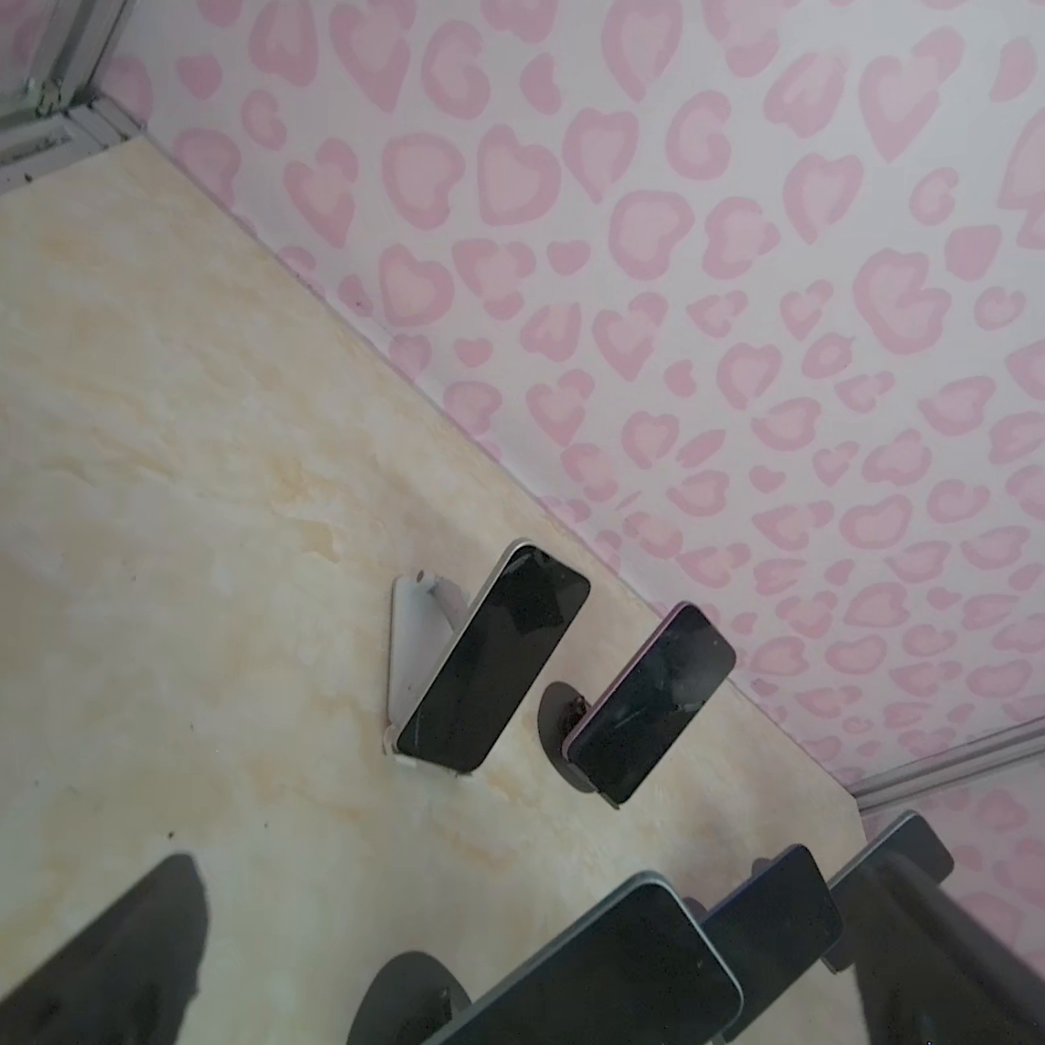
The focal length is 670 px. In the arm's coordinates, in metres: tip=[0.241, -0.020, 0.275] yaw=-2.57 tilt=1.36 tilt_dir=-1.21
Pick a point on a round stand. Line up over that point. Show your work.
Round stand: at (415, 996)
Going straight down, the gripper lands: below the picture
Gap right in the picture ≈ 0.189 m
Gap up in the picture ≈ 0.059 m
Picture right, in the arm's axes = (cos(yaw), sin(yaw)) = (cos(-2.57), sin(-2.57)) = (-0.841, -0.541)
Picture up, in the arm's axes = (-sin(yaw), cos(yaw)) = (0.541, -0.841)
Move = gap right * picture right + gap up * picture up = 0.189 * (-0.841, -0.541) + 0.059 * (0.541, -0.841) = (-0.127, -0.152) m
Target = tip + move = (0.241, -0.020) + (-0.127, -0.152) = (0.114, -0.172) m
Length of the move = sqrt((-0.127)^2 + (-0.152)^2) = 0.198 m
Lined up before the move (within 0.02 m)? 0.198 >= 0.02, so no
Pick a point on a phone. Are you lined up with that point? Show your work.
Phone: at (675, 671)
Going straight down, the gripper lands: below the picture
Gap right in the picture ≈ 0.323 m
Gap up in the picture ≈ 0.257 m
Picture right, in the arm's axes = (cos(yaw), sin(yaw)) = (cos(-2.57), sin(-2.57)) = (-0.841, -0.541)
Picture up, in the arm's axes = (-sin(yaw), cos(yaw)) = (0.541, -0.841)
Move = gap right * picture right + gap up * picture up = 0.323 * (-0.841, -0.541) + 0.257 * (0.541, -0.841) = (-0.133, -0.391) m
Target = tip + move = (0.241, -0.020) + (-0.133, -0.391) = (0.108, -0.411) m
Length of the move = sqrt((-0.133)^2 + (-0.391)^2) = 0.413 m
Lined up (within 0.02 m)? 0.413 >= 0.02, so no
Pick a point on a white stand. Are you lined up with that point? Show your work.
White stand: at (428, 604)
Going straight down, the gripper lands: below the picture
Gap right in the picture ≈ 0.159 m
Gap up in the picture ≈ 0.282 m
Picture right, in the arm's axes = (cos(yaw), sin(yaw)) = (cos(-2.57), sin(-2.57)) = (-0.841, -0.541)
Picture up, in the arm's axes = (-sin(yaw), cos(yaw)) = (0.541, -0.841)
Move = gap right * picture right + gap up * picture up = 0.159 * (-0.841, -0.541) + 0.282 * (0.541, -0.841) = (0.019, -0.323) m
Target = tip + move = (0.241, -0.020) + (0.019, -0.323) = (0.260, -0.343) m
Length of the move = sqrt(0.019^2 + (-0.323)^2) = 0.324 m
Lined up (within 0.02 m)? 0.324 >= 0.02, so no
